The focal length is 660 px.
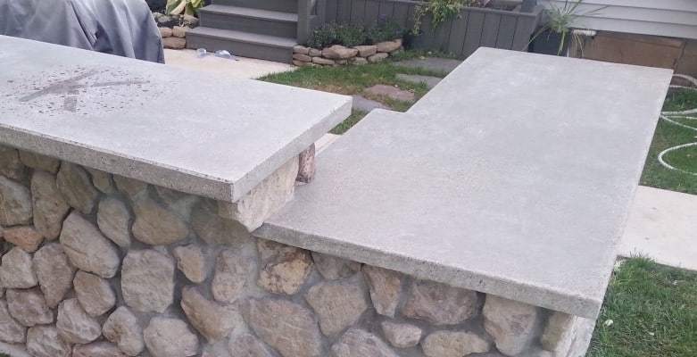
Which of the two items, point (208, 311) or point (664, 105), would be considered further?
point (664, 105)

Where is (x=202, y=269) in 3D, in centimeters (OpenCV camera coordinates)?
(-42, 26, 188)

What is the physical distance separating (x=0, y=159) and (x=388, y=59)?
4446 mm

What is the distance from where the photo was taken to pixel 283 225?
177 cm

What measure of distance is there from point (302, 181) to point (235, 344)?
526 mm

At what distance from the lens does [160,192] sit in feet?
5.98

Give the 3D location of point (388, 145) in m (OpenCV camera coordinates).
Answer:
(0.14, -0.12, 2.39)

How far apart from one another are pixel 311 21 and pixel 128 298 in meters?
4.46

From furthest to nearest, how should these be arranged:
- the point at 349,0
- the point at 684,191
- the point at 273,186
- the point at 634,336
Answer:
the point at 349,0
the point at 684,191
the point at 634,336
the point at 273,186

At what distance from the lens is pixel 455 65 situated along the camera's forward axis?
19.5 feet

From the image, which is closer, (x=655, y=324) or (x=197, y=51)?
(x=655, y=324)

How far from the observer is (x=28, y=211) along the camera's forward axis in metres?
2.07

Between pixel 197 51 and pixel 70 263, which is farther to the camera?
pixel 197 51

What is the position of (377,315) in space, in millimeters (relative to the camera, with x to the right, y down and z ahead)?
(78, 373, 1807)

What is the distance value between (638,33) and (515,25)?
105 centimetres

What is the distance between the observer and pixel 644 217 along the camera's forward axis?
342cm

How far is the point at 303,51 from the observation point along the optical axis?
5938 mm

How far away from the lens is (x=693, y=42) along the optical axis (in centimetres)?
564

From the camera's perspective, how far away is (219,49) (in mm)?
6273

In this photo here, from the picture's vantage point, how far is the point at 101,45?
3723mm

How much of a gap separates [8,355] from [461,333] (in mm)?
1673

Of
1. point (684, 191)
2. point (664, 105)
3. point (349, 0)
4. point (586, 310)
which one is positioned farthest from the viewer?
point (349, 0)

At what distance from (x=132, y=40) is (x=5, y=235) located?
6.74 ft
